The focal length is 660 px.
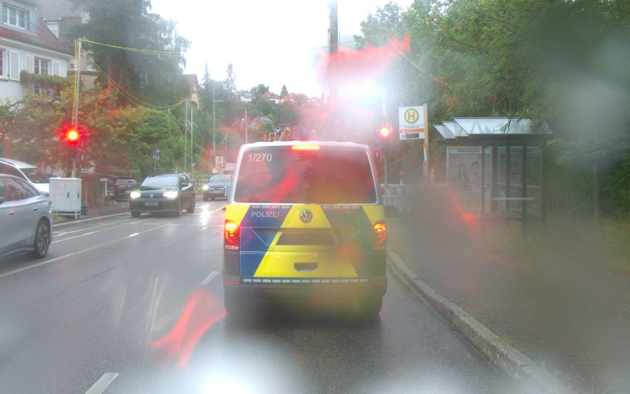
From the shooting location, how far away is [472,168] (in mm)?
19233

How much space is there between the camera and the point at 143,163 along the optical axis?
4232cm

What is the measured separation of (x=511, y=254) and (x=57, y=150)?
2676 centimetres

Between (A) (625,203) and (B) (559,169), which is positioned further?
(B) (559,169)

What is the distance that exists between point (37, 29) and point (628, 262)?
119ft

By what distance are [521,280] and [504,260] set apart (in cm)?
241

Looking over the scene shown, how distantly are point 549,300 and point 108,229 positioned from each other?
44.7 feet

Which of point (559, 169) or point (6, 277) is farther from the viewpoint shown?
point (559, 169)

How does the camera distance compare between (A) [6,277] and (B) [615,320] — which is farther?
(A) [6,277]

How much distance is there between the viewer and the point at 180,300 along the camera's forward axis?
27.6 feet

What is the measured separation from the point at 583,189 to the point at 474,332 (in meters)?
18.1

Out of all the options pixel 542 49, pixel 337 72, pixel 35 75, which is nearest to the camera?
pixel 542 49

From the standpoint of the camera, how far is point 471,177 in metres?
19.2

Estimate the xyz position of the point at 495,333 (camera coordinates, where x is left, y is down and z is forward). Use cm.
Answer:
(-168, 121, 626)

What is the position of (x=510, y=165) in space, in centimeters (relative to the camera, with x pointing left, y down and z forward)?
(-517, -80, 1767)

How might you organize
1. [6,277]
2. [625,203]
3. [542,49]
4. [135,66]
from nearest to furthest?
[6,277] < [542,49] < [625,203] < [135,66]

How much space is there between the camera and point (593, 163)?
19449 millimetres

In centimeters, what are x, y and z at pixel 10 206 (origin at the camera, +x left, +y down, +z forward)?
(497, 14, 1062)

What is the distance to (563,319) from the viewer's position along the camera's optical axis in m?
6.73

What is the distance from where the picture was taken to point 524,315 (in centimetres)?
699

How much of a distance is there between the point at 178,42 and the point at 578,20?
53.9 m

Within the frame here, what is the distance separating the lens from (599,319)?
265 inches

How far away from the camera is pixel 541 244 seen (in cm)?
1246
